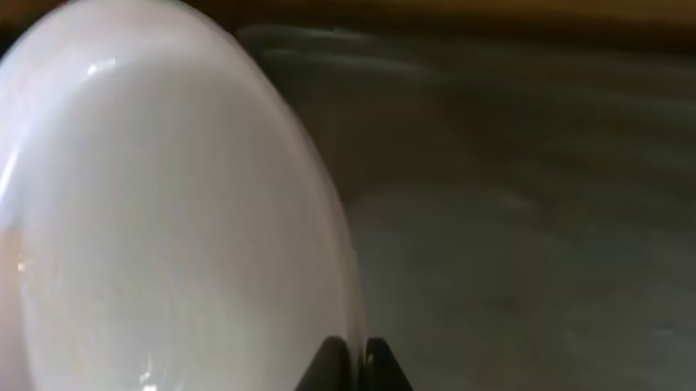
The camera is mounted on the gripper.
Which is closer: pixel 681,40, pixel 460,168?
pixel 681,40
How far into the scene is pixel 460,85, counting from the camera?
223 millimeters
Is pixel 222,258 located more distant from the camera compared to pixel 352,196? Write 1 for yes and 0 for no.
0
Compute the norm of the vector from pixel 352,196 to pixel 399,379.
189 millimeters
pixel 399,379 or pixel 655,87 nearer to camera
pixel 399,379
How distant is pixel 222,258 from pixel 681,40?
180 millimeters
